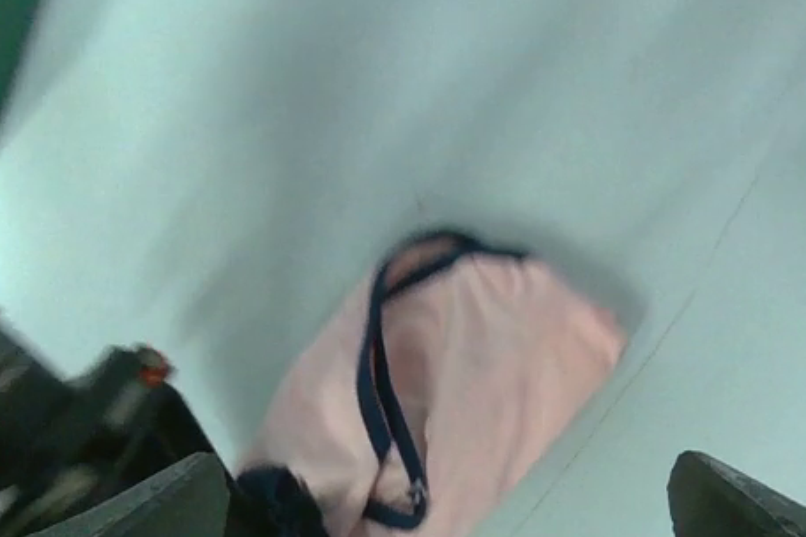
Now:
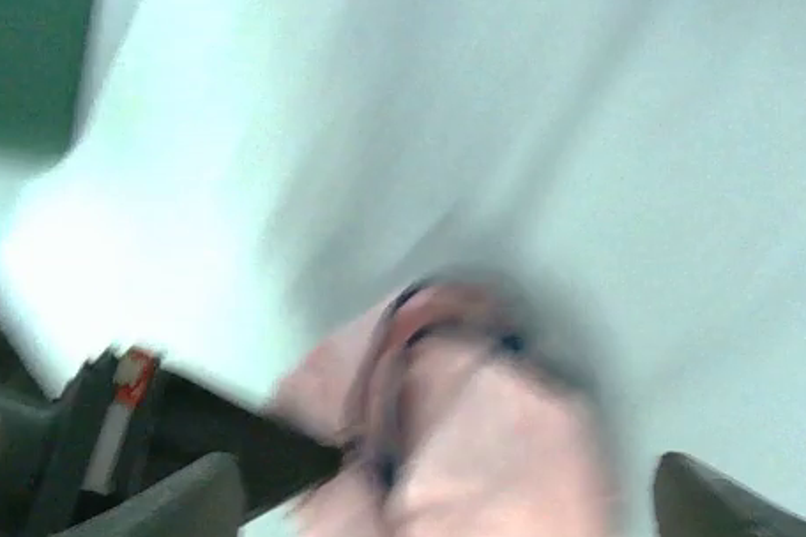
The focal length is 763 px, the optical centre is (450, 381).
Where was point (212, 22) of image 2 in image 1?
[178, 71]
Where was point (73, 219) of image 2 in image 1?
out of view
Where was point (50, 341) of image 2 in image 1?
out of view
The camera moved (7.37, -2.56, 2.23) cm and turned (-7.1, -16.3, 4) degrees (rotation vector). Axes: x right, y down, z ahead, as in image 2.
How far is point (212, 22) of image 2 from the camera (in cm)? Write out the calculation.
In image 1: (178, 71)
Lens distortion: small
Corrected for the turn = (178, 71) rotated by (7.1, 16.3, -4) degrees = (374, -9)
Shift in x = 374 − 212 = 162 px
Pixels from centre = 374 − 450 = -76 px
Depth = (focal length × move right − pixels from centre × move ahead) ÷ shift = (763 × 7.37 − (-76) × 2.23) ÷ 162 = (5623.31 − (-169.48)) ÷ 162 = 5792.79 ÷ 162 = 35.8 cm
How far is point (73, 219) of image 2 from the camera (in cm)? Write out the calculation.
In image 1: out of view, so can't triangulate
Depth ≈ 42.3 cm
